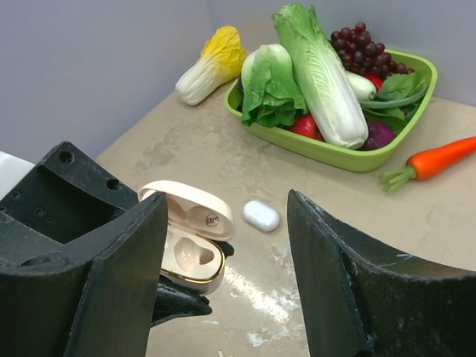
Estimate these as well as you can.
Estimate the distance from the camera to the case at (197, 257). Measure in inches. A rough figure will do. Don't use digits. Six inches
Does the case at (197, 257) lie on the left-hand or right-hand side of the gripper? Left
